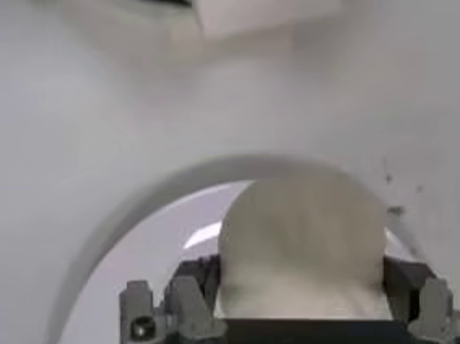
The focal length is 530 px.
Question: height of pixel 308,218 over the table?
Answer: 0.268 m.

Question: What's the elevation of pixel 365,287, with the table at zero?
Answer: 0.272 m.

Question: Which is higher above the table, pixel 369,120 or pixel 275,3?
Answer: Pixel 275,3.

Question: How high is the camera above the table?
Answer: 0.457 m.

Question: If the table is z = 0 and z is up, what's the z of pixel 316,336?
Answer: 0.322 m.

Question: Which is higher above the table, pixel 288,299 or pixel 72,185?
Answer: Pixel 288,299.

